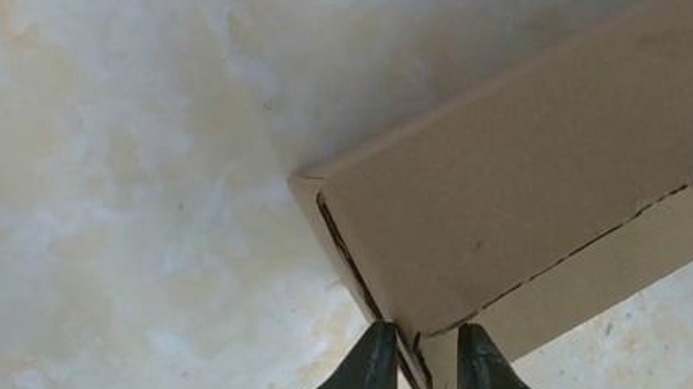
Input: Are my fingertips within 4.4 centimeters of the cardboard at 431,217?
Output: Yep.
